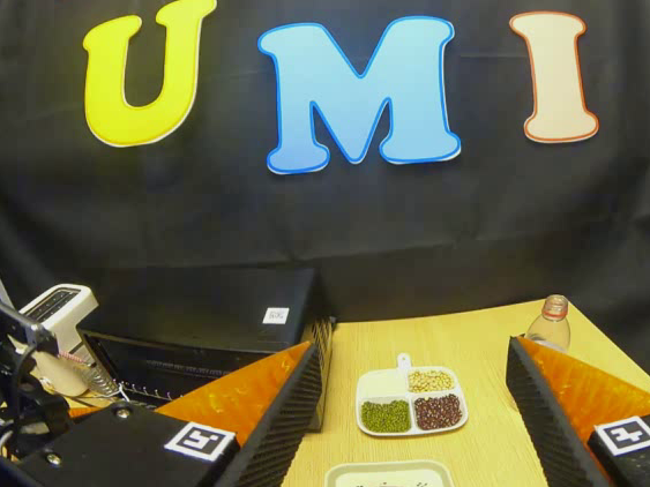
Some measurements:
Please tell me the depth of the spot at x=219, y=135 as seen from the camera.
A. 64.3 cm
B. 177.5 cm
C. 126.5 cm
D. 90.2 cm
A

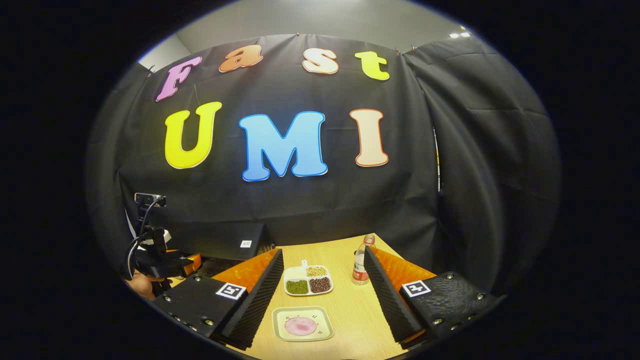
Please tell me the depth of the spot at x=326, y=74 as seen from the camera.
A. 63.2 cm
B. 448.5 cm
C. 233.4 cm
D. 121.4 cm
A

